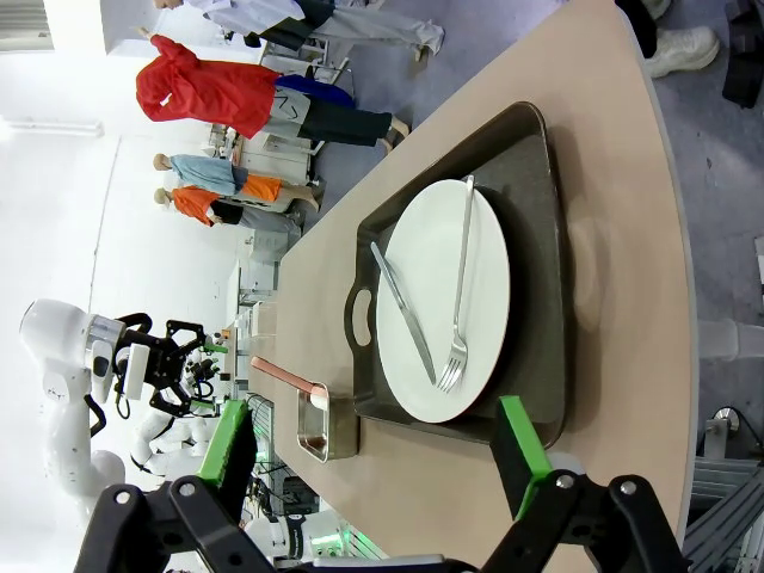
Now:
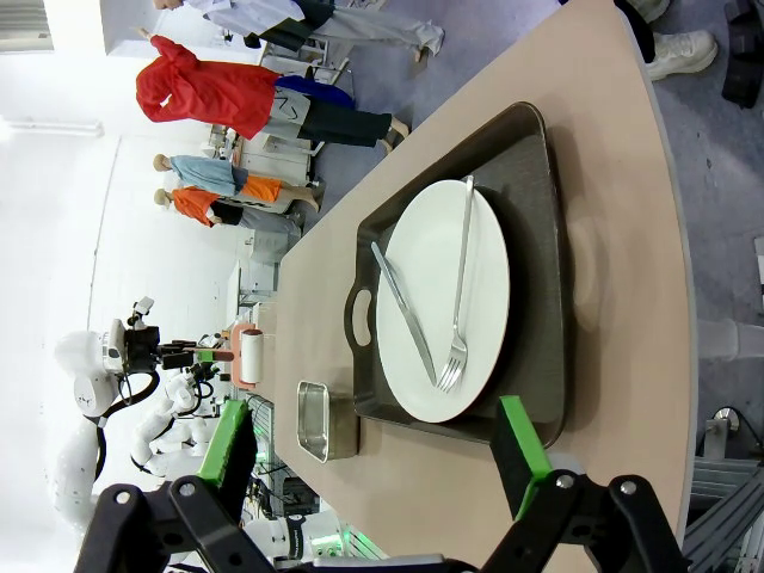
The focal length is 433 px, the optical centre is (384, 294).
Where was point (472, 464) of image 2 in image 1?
[471, 465]
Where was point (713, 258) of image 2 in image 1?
[713, 258]
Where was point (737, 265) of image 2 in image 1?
[737, 265]
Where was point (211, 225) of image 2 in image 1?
[212, 224]
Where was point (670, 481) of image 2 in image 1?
[670, 483]
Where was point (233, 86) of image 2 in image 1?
[233, 85]
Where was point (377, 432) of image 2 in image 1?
[377, 432]
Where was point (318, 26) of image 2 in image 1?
[318, 26]
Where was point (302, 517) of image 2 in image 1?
[302, 517]
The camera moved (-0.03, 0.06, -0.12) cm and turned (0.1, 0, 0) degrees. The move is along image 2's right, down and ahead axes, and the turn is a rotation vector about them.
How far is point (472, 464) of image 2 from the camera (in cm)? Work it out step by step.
Same point in image 1: (471, 465)
Lens distortion: too large to triangulate
Depth ≈ 40.7 cm
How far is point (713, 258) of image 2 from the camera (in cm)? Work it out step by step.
Same point in image 1: (713, 258)
Lens distortion: too large to triangulate
Depth ≈ 89.4 cm
